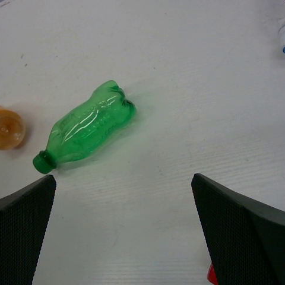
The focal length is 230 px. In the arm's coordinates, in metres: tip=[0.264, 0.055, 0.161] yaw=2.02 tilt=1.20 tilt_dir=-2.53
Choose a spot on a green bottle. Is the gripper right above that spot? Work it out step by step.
Green bottle: at (90, 126)
Going straight down, the gripper lands at: (172, 193)
Error right in the image ≈ -0.093 m
Error up in the image ≈ 0.086 m
Image right, in the arm's axes = (cos(yaw), sin(yaw)) = (cos(2.02), sin(2.02)) = (-0.434, 0.901)
Image up, in the arm's axes = (-sin(yaw), cos(yaw)) = (-0.901, -0.434)
Move = error right * image right + error up * image up = -0.093 * (-0.434, 0.901) + 0.086 * (-0.901, -0.434) = (-0.037, -0.121) m
New position = tip + move = (0.264, 0.055) + (-0.037, -0.121) = (0.227, -0.066) m
Length of the move = sqrt((-0.037)^2 + (-0.121)^2) = 0.127 m
Lined up (within 0.02 m)? 0.127 >= 0.02, so no
